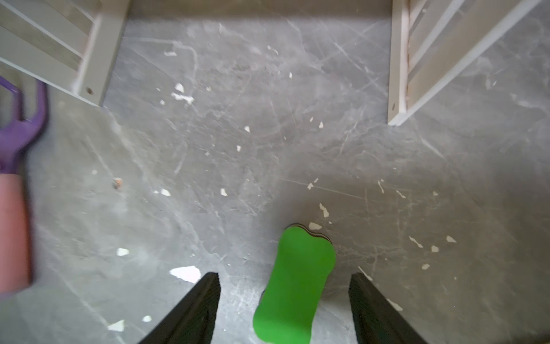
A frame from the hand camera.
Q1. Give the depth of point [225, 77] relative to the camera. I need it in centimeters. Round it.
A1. 19 centimeters.

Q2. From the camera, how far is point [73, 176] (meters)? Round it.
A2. 0.19 meters.

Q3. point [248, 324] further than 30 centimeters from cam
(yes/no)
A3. No.

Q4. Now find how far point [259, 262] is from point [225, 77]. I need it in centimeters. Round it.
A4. 16 centimeters.

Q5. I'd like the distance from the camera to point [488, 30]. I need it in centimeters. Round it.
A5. 8 centimeters.

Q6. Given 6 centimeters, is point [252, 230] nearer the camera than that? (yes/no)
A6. No.

